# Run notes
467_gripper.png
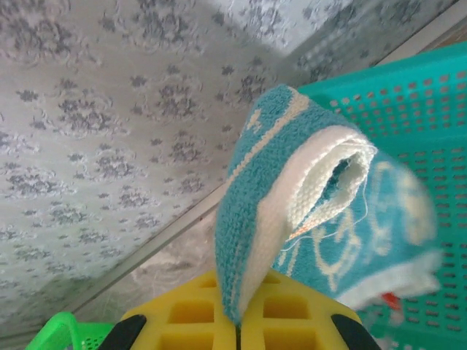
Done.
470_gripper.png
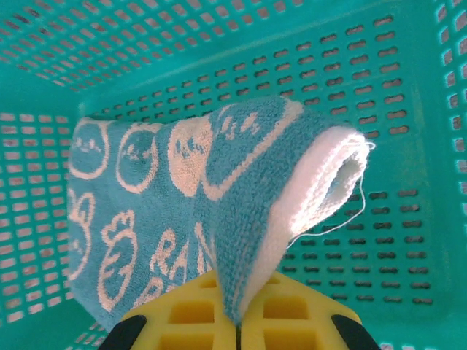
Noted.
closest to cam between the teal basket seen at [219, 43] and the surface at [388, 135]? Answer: the surface at [388, 135]
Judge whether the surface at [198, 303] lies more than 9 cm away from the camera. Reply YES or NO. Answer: NO
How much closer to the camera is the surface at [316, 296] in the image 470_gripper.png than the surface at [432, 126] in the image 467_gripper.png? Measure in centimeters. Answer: 20.0 cm
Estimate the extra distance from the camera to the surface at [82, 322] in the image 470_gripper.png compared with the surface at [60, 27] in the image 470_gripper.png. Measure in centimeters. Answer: about 6.2 cm
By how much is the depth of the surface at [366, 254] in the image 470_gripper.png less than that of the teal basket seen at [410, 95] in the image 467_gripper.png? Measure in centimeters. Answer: 6.6 cm
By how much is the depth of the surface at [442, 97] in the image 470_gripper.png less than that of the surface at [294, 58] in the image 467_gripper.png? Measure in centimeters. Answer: 16.2 cm
